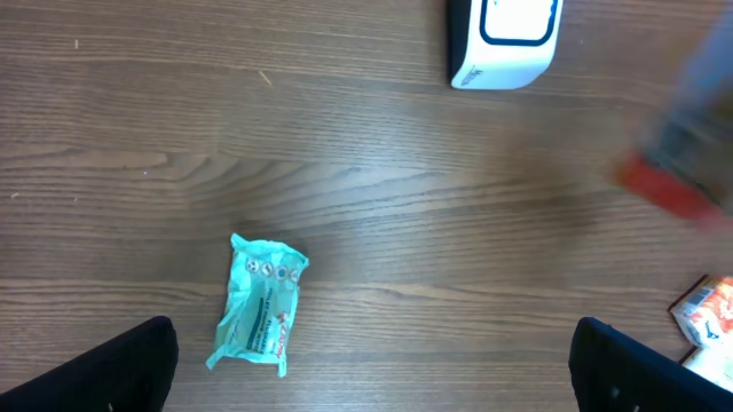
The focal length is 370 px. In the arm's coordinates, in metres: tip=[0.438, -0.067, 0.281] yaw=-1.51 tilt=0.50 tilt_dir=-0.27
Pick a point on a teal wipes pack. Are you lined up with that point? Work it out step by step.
Teal wipes pack: at (268, 263)
Going straight down, the gripper lands at: (317, 245)
Gap right in the image ≈ -0.047 m
Gap up in the image ≈ -0.015 m
Image right, in the arm's axes = (cos(yaw), sin(yaw)) = (cos(-1.51), sin(-1.51)) = (0.061, -0.998)
Image up, in the arm's axes = (-sin(yaw), cos(yaw)) = (0.998, 0.061)
Move = gap right × image right + gap up × image up = -0.047 × (0.061, -0.998) + (-0.015) × (0.998, 0.061) = (-0.018, 0.046) m
Goal = tip + move = (0.438, -0.067) + (-0.018, 0.046) = (0.420, -0.021) m
Distance to move = √((-0.018)² + 0.046²) = 0.049 m
Lined up (within 0.02 m)? 0.049 ≥ 0.02, so no
